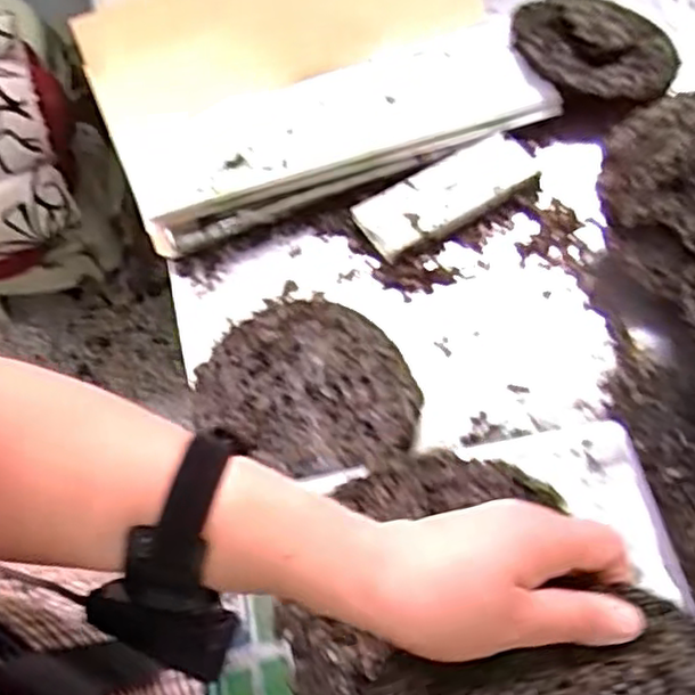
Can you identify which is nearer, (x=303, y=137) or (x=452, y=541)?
(x=452, y=541)

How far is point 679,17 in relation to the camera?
1.000m

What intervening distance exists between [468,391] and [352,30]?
0.499 m

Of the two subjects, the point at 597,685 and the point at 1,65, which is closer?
the point at 597,685

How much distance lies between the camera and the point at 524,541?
35.1 cm

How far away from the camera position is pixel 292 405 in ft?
2.360

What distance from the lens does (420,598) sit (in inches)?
13.23

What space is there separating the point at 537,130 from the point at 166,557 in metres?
0.709

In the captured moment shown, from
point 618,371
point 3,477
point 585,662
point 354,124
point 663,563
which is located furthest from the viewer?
point 354,124

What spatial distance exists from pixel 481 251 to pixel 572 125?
7.79 inches

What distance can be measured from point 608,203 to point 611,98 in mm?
170

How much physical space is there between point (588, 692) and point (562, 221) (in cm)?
59.9

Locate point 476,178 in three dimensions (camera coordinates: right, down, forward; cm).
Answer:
(13.8, -18.1, 85.3)

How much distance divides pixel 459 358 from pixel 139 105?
0.481 meters

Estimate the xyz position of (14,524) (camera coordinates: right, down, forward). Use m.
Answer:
(-0.141, 0.075, 0.328)

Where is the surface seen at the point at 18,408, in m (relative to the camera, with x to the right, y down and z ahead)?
(-0.139, 0.026, 0.327)

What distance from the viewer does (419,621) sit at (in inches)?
13.24

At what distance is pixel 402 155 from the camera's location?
2.816ft

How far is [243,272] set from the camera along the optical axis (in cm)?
83.5

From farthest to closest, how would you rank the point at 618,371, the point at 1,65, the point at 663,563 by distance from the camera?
the point at 1,65 > the point at 618,371 > the point at 663,563

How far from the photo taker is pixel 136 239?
1.475 metres

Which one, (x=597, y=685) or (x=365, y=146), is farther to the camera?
(x=365, y=146)

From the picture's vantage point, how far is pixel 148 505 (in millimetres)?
333
